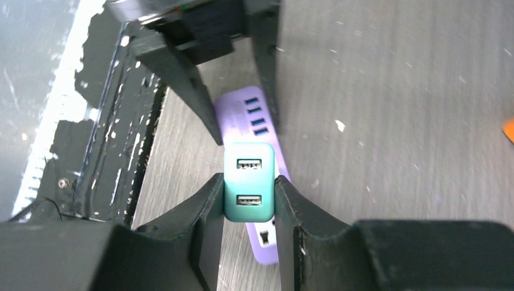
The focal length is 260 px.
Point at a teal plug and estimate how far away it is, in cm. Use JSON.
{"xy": [248, 172], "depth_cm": 13.1}
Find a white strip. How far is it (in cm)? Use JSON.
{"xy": [66, 104], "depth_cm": 29.7}
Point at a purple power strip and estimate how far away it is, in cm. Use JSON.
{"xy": [243, 115], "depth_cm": 24.4}
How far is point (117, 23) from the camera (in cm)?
30.9
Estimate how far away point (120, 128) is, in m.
0.287
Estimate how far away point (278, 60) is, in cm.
28.3
